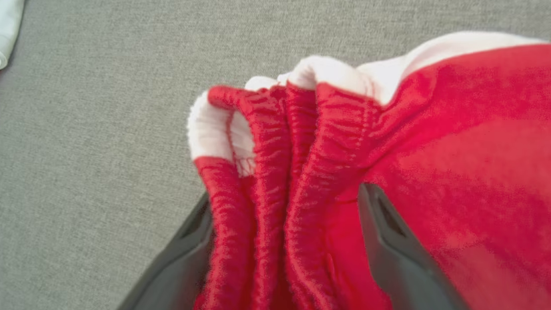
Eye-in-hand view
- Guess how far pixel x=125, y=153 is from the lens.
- Pixel x=125, y=153 sits about 0.197 metres away.
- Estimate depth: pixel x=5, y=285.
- Around 0.213 metres.
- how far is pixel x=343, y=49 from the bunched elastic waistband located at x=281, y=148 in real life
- Straight line: 0.087 metres.
